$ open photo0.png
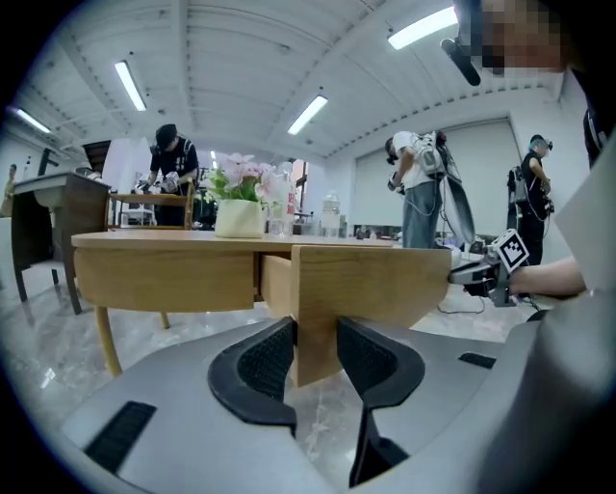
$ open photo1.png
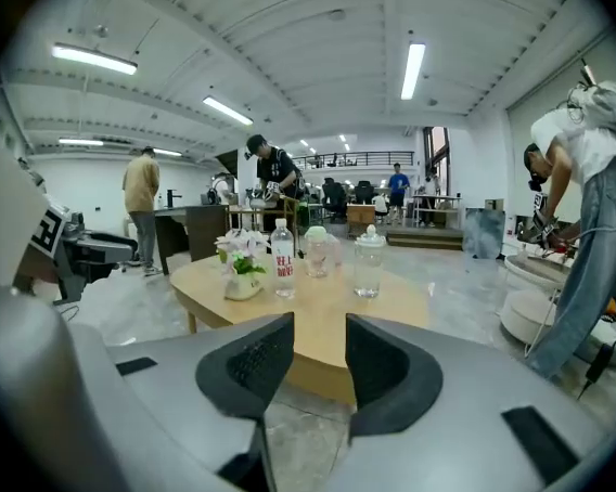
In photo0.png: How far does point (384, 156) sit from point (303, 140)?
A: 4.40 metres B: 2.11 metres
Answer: B
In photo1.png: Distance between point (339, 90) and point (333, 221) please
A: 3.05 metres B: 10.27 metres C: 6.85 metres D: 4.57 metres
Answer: A
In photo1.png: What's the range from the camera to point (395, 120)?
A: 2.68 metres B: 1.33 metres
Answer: A
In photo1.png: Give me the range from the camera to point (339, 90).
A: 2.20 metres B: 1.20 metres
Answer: A
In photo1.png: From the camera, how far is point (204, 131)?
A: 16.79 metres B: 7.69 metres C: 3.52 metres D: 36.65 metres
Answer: C
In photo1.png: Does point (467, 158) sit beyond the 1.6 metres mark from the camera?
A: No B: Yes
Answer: B
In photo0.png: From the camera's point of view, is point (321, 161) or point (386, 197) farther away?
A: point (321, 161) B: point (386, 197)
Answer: A
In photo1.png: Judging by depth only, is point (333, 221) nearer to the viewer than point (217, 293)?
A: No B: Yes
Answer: A
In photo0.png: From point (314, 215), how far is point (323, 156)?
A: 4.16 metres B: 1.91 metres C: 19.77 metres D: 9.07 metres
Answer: B
